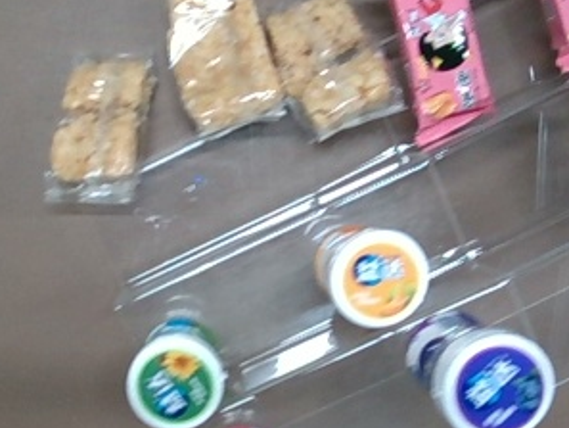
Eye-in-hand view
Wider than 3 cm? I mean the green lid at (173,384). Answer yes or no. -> Yes
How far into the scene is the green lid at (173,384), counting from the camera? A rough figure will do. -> Relative to the camera, the green lid at (173,384) sits at a depth of 43 cm.
